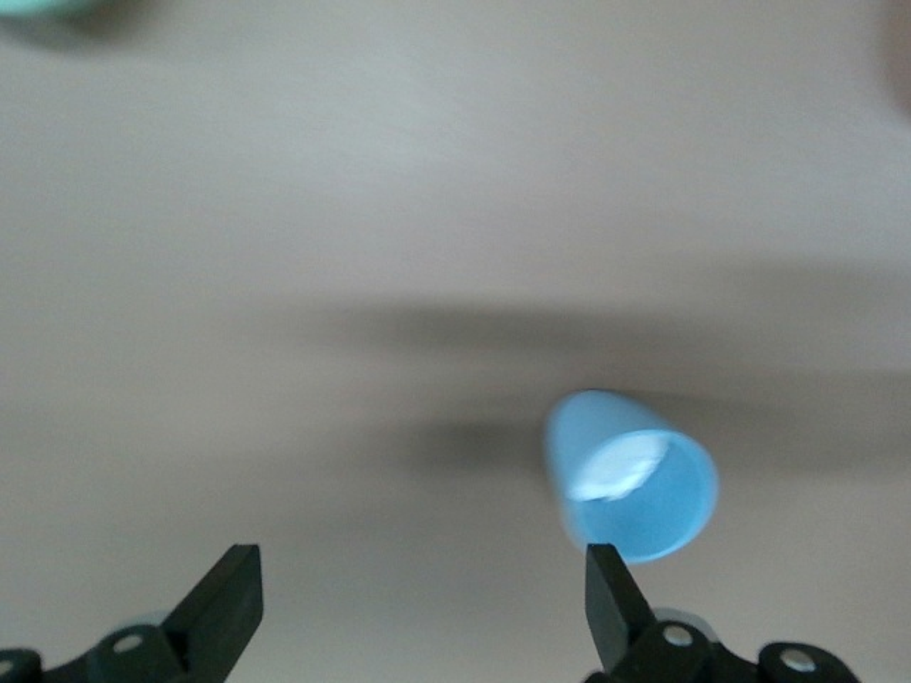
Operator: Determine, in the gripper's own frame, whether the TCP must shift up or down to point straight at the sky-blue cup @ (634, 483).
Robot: down
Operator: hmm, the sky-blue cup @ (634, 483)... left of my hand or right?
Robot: right
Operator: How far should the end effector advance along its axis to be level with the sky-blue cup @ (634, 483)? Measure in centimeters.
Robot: approximately 18.2cm
